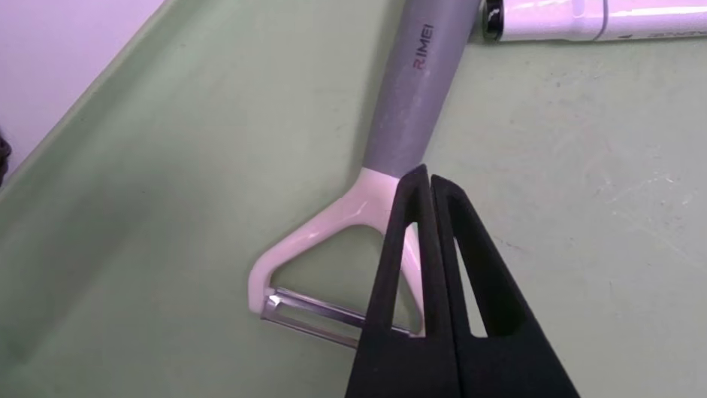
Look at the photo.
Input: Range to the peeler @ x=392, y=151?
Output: 0.153 m
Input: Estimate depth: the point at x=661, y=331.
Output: 0.154 m
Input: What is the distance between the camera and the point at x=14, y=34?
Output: 0.197 m
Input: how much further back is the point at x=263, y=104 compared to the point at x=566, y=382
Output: 0.105 m
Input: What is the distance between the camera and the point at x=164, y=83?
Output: 0.183 m
